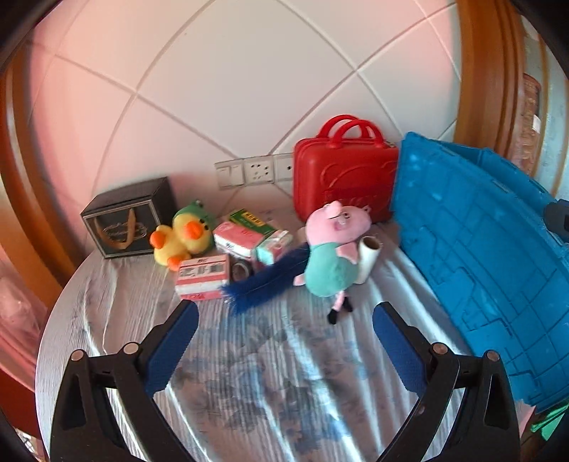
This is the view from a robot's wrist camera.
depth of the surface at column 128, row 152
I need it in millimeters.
approx. 460 mm
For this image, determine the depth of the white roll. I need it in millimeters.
approx. 404 mm
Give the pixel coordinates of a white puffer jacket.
The camera can't see the white puffer jacket from here.
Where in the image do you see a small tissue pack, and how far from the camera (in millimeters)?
column 275, row 245, 437 mm
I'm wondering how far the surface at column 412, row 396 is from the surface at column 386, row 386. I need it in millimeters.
approx. 57 mm
